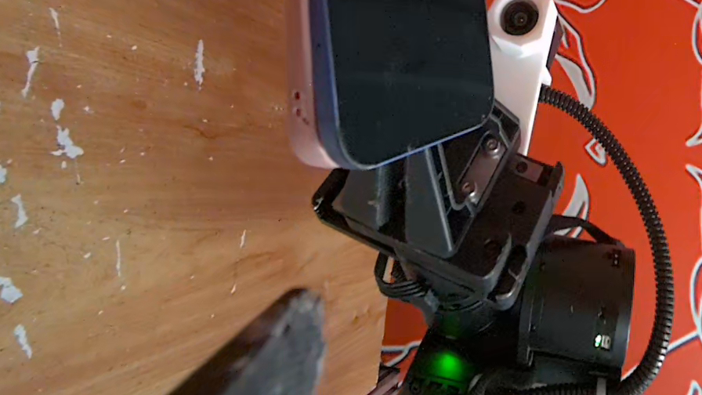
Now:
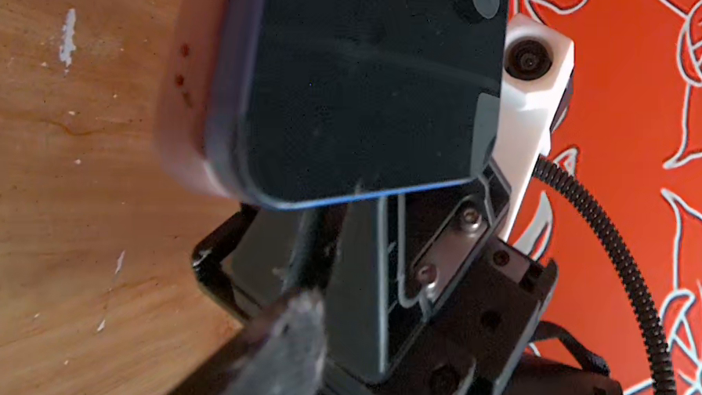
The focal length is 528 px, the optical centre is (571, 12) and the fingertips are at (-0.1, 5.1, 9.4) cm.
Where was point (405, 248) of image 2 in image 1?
[449, 175]
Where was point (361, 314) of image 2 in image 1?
[430, 218]
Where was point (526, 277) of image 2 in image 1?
[541, 176]
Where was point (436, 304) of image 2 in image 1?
[478, 204]
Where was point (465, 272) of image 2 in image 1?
[495, 182]
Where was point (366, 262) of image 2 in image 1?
[425, 187]
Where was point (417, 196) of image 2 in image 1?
[451, 140]
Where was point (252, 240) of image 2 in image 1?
[351, 184]
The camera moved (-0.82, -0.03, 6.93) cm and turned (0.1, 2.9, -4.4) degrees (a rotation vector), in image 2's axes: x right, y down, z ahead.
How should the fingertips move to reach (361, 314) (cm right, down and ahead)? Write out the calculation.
Same point in image 1: (430, 218)
Lens distortion: small
Without the rotation = (430, 218) rotated by (-0.1, -2.9, 4.4) degrees = (385, 210)
Disparity in y = 210 − 314 = -104 px
Pixels from centre = 210 − 12 = 198 px
Depth = (focal length × move down − pixels from centre × move ahead) / disparity = (528 × (-0.03) − 198 × 6.93) / (-104) = (-15.84 − 1372.14) / (-104) = -1387.98 / (-104) = 13.3 cm
Right of the camera ≈ -5.3 cm
Down from the camera ≈ 7.1 cm
From the fingertips = (right, down, depth) − fingertips = (-5.3, 7.1, 13.3) − (-0.1, 5.1, 9.4) = (-5.2, 2.0, 3.9) cm
Would closing now pinch that exact spot? no
